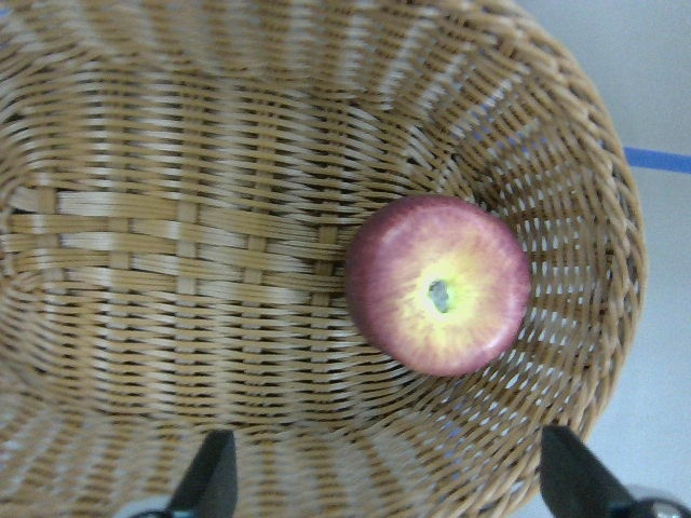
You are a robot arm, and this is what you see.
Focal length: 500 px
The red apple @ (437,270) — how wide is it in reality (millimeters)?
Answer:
78mm, roughly.
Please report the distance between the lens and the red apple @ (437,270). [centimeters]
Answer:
About 19.7cm.
